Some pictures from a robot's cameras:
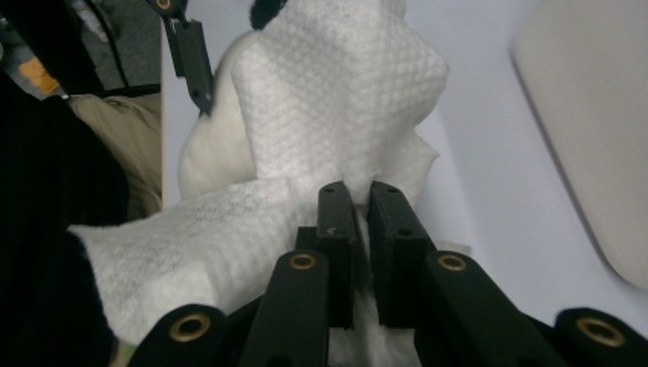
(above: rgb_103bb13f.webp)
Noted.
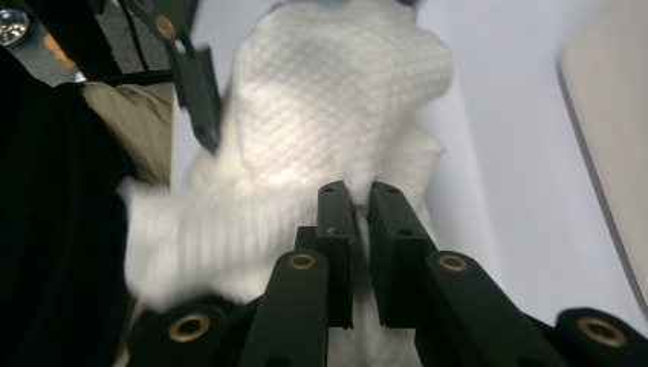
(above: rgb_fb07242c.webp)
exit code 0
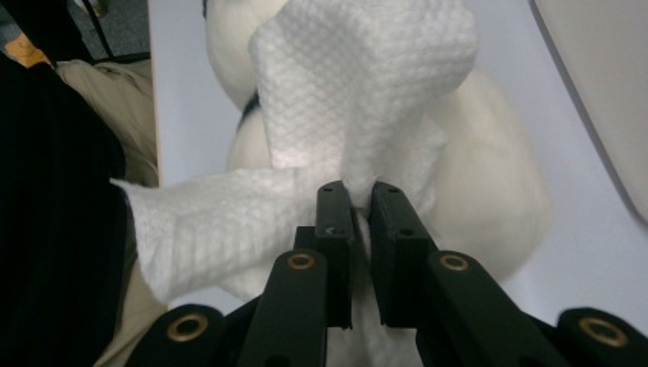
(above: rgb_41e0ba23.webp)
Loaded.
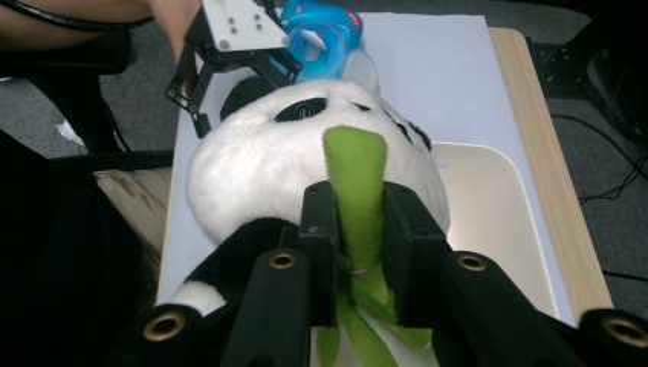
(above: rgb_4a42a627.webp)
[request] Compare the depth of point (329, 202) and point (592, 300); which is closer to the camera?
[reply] point (329, 202)
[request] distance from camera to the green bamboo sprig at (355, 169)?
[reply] approx. 9.6 centimeters
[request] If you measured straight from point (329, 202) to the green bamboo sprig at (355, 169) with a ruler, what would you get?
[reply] approx. 1.3 centimeters
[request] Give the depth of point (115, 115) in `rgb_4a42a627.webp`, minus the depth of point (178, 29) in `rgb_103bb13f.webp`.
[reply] 104.4 centimeters
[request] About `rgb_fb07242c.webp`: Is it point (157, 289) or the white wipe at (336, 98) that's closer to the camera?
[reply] point (157, 289)
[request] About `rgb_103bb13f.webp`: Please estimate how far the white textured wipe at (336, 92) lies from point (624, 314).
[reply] approx. 27.4 centimeters
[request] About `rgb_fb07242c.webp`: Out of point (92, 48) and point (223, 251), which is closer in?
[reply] point (223, 251)
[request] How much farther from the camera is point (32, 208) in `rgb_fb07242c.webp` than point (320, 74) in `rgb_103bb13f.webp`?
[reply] 15.0 centimeters
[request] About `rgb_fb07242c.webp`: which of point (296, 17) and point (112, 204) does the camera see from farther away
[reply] point (112, 204)
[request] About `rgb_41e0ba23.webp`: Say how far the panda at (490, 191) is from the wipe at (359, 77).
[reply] approx. 6.8 centimeters
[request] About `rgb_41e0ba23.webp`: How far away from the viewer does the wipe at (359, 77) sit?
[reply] approx. 9.0 centimeters
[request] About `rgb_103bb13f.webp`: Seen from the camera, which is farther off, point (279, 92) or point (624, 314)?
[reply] point (624, 314)
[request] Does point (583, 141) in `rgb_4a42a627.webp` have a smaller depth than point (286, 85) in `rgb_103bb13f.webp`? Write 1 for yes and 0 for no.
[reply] 0
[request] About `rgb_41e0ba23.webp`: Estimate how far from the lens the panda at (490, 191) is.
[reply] approx. 12.1 centimeters
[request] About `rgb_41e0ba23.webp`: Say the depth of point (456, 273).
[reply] approx. 6.5 centimeters
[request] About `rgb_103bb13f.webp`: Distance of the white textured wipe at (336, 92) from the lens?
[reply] approx. 11.3 centimeters
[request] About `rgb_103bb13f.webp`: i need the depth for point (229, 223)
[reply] approx. 11.2 centimeters
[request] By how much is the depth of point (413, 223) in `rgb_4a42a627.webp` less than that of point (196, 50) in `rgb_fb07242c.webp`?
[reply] 4.0 centimeters
